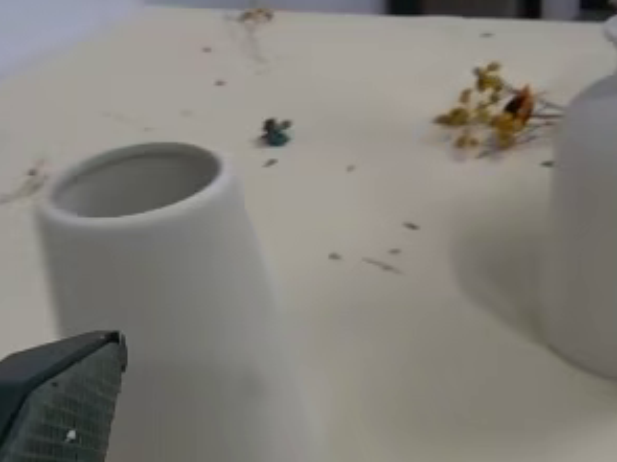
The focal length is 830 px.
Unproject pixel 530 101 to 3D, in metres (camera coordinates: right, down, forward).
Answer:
(0.134, -0.078, 0.502)

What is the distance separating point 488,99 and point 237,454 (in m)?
0.39

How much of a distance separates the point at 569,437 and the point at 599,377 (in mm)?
37

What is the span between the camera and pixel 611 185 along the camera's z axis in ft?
0.89

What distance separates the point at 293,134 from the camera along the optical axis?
0.56m

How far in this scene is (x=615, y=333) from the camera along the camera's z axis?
29.3 cm

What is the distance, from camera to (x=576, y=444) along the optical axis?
0.28 metres

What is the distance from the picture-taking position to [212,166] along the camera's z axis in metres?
0.21

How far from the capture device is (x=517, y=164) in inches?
19.07

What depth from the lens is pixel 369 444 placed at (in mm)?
290

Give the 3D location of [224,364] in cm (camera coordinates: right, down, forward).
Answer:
(-2.1, 3.4, 20.8)

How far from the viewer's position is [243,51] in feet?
2.47

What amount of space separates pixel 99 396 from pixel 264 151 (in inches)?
17.78

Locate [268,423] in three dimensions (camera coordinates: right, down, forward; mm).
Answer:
(-11, 53, 225)

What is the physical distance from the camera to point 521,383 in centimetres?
31.2
